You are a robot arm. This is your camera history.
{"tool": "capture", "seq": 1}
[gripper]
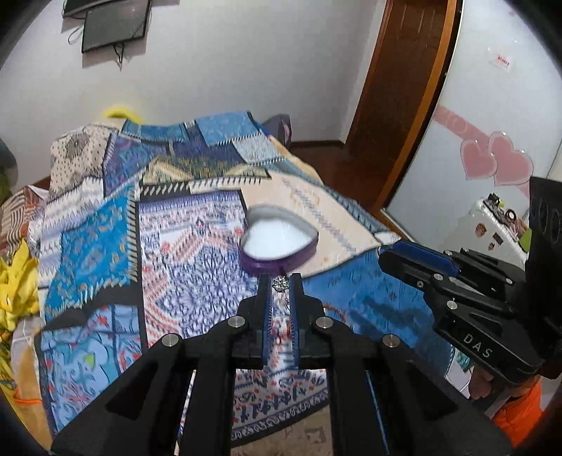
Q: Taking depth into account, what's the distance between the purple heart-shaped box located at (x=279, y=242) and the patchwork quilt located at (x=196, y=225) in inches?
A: Around 4.7 inches, point to point.
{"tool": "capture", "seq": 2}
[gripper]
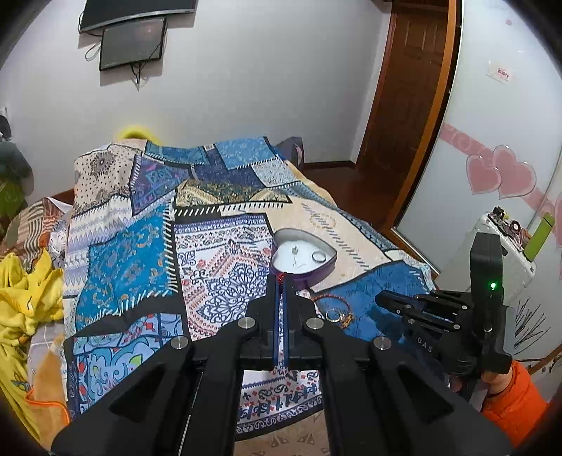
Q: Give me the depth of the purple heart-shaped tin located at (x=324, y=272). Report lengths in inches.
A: Roughly 11.8 inches from the viewpoint.
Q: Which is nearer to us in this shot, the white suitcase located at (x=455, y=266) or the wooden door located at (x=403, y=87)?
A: It's the white suitcase.
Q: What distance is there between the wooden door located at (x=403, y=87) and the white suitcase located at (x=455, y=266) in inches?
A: Straight line: 63.5 inches.
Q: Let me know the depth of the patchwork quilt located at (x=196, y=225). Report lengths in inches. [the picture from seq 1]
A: I'd estimate 11.2 inches.
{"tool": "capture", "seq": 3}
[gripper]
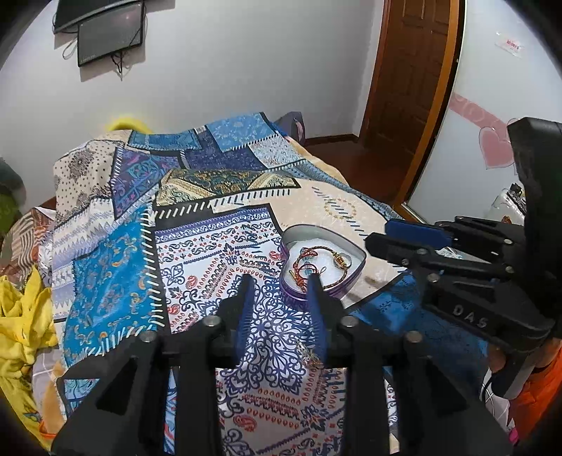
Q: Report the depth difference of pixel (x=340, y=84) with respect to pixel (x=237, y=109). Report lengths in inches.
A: It's 10.2 inches deeper.
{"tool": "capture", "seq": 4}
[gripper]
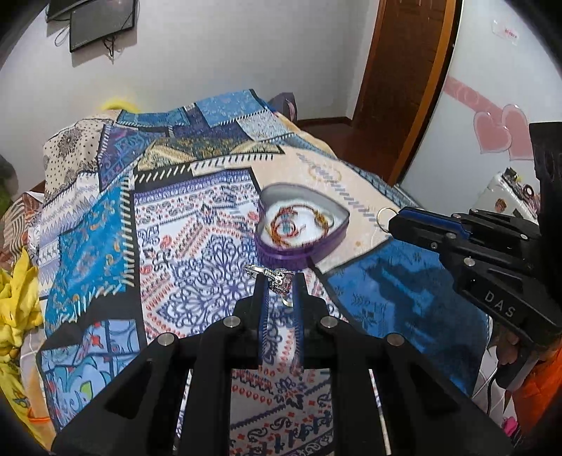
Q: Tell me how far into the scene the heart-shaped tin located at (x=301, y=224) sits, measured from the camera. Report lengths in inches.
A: The camera is 8.8 inches from the heart-shaped tin located at (x=301, y=224).
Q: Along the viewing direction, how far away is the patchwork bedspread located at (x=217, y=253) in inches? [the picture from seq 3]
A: Depth: 9.9 inches.
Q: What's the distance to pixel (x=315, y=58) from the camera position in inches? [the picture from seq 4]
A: Depth: 52.1 inches.
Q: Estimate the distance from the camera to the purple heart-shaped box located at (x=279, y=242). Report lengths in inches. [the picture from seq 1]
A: Approximately 10.6 inches.
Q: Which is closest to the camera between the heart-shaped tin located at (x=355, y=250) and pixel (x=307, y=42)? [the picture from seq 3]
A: The heart-shaped tin located at (x=355, y=250) is closer to the camera.
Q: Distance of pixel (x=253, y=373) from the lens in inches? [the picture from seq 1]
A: Depth: 6.3 inches.
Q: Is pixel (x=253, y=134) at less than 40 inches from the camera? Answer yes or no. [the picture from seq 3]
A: Yes
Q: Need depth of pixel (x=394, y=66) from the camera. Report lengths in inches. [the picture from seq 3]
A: About 51.0 inches from the camera.
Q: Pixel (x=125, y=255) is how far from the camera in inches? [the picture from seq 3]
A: 8.3 inches or so.
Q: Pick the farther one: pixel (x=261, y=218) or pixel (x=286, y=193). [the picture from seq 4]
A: Pixel (x=286, y=193) is the farther one.
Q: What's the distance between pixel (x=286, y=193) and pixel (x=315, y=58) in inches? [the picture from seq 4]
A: Best guess: 67.4 inches.
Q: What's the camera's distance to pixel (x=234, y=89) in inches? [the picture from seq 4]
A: Maybe 48.7 inches.
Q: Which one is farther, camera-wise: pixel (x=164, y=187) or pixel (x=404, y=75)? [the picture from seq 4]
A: Pixel (x=404, y=75) is deeper.
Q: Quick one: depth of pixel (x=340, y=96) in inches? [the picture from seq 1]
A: Close to 68.7 inches.
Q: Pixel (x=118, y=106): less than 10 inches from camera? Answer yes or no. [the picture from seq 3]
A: No
